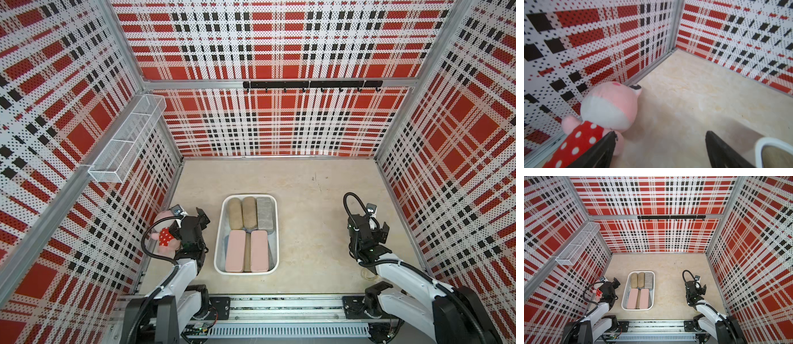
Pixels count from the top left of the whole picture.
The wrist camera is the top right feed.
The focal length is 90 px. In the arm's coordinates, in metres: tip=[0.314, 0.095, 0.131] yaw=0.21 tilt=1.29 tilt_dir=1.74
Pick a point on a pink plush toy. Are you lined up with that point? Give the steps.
Pink plush toy: at (608, 107)
Spot straight below the gripper: (650, 161)
Gap right in the picture ≈ -0.079 m
Gap up in the picture ≈ 0.053 m
Picture right, in the arm's axes = (cos(yaw), sin(yaw)) = (cos(0.21), sin(0.21)) = (0.978, 0.208)
Picture up, in the arm's axes = (-sin(yaw), cos(yaw)) = (-0.208, 0.978)
Move = gap right × picture right + gap up × picture up = -0.079 × (0.978, 0.208) + 0.053 × (-0.208, 0.978) = (-0.088, 0.035) m
Goal = tip + move = (0.314, 0.095) + (-0.088, 0.035) = (0.226, 0.130) m
Distance to move = √((-0.088)² + 0.035²) = 0.095 m
Lined up (within 0.02 m)? 0.095 ≥ 0.02, so no
